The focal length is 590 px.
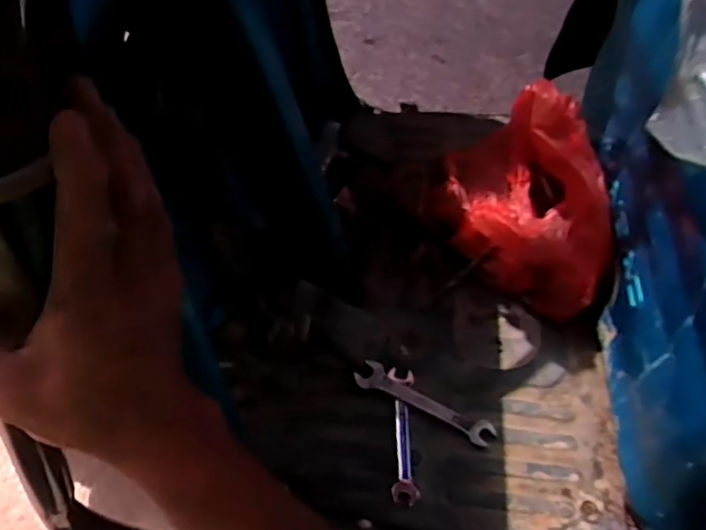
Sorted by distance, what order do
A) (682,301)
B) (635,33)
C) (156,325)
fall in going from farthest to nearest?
(635,33) > (682,301) > (156,325)

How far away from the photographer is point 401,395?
61.2 centimetres

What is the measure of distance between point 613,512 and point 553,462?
2.61 inches

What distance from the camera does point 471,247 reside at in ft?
2.42

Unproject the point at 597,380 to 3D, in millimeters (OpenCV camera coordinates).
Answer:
(268, 127, 646)

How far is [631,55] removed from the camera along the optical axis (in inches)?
25.94

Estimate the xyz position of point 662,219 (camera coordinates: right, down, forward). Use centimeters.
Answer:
(28.6, -4.2, 54.3)

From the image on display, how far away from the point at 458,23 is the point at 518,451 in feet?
4.89

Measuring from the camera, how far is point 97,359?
26.4 centimetres

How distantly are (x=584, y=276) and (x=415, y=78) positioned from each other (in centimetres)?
105.6

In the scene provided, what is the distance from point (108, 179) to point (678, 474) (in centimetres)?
53.9

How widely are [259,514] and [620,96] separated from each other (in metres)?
0.61

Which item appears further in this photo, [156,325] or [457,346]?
[457,346]

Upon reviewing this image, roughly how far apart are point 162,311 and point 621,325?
0.47m

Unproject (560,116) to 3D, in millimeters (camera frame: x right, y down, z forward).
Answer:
(230, -165, 652)

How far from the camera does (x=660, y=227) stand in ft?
1.77

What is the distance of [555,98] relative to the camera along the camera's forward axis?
0.66m

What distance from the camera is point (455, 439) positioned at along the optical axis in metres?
0.61

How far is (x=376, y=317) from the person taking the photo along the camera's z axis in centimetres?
68.6

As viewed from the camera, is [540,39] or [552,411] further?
[540,39]

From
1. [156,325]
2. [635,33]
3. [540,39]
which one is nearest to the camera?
[156,325]

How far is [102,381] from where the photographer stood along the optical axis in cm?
27.0
